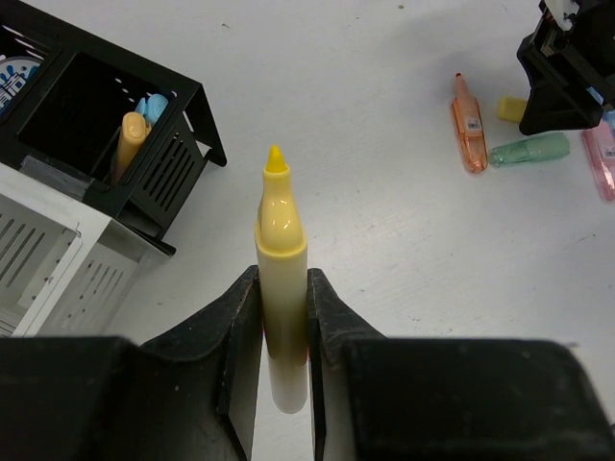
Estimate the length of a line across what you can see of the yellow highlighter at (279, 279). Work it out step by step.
Actual size: about 1.4 cm
Opposite edges: (259, 282), (307, 277)
Size in the image = sqrt((307 - 259)^2 + (282 - 277)^2) = 48 px
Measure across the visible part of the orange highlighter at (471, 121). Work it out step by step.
Actual size: about 2.5 cm
Opposite edges: (456, 125), (480, 120)
Size in the image = sqrt((480 - 456)^2 + (125 - 120)^2) = 25 px
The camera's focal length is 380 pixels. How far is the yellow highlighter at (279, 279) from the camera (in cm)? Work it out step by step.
Distance = focal length * actual size / size in the image = 380 * 1.4 / 48 = 11.1 cm
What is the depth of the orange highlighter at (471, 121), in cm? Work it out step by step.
Distance = focal length * actual size / size in the image = 380 * 2.5 / 25 = 38.0 cm
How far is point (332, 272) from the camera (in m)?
0.360
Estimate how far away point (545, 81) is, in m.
0.325
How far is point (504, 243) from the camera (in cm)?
37.5
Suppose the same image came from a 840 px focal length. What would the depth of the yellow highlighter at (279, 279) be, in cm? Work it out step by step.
Distance = focal length * actual size / size in the image = 840 * 1.4 / 48 = 24.5 cm
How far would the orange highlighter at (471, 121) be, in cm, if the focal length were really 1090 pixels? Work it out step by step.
Distance = focal length * actual size / size in the image = 1090 * 2.5 / 25 = 109.0 cm
